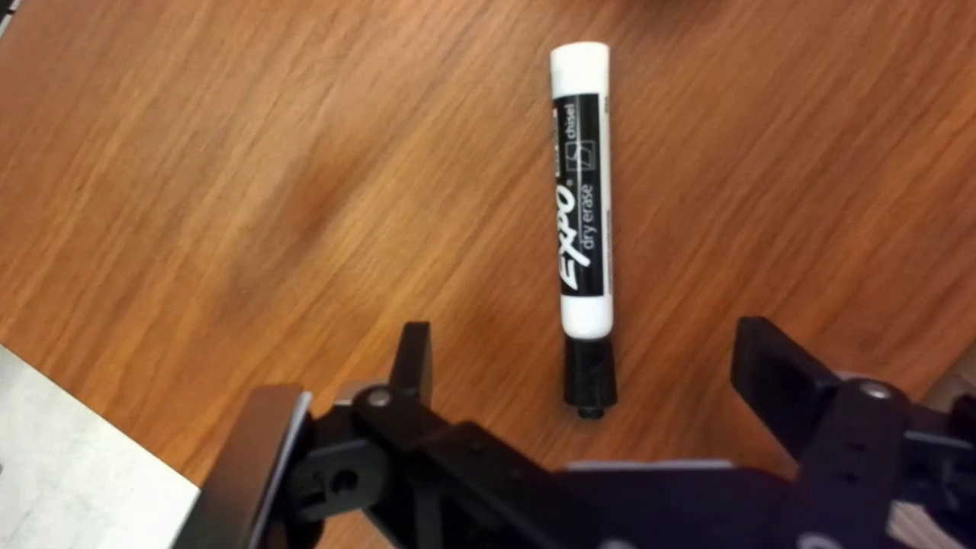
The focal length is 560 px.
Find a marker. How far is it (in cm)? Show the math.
Pixel: (577, 59)
Edges: (579, 43), (587, 418)
Span in pixels = sqrt((587 - 579)^2 + (418 - 43)^2) = 375 px
Real span: about 12.0 cm
Distance = focal length * real span / span in pixels = 560 * 12.0 / 375 = 17.9 cm
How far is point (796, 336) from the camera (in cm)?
18.5
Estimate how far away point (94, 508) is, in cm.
106.9
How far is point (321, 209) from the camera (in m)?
0.197
